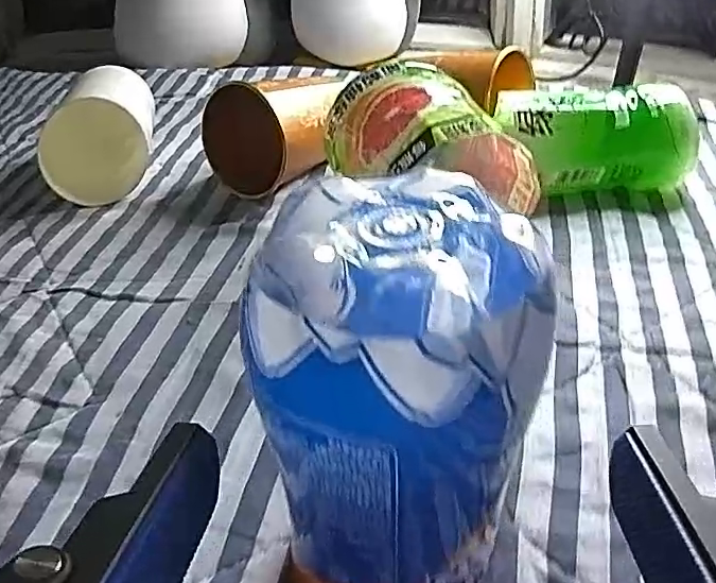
- closer to camera (the spot at (30, 174) vs the spot at (131, 283)): spot at (131, 283)
- measured distance the spot at (131, 283) to the spot at (136, 9) (millimeters): 383
- camera range gap the spot at (656, 263) over the spot at (133, 517) (millimeters): 231
- the spot at (30, 174) ↔ the spot at (108, 259) distance (millimeters): 160
- front-most of the spot at (461, 466), the spot at (108, 259): spot at (461, 466)
- lens-to-spot at (136, 9) distance (millimeters): 579
- line length the spot at (656, 263) to the spot at (133, 517) (millimeters): 303
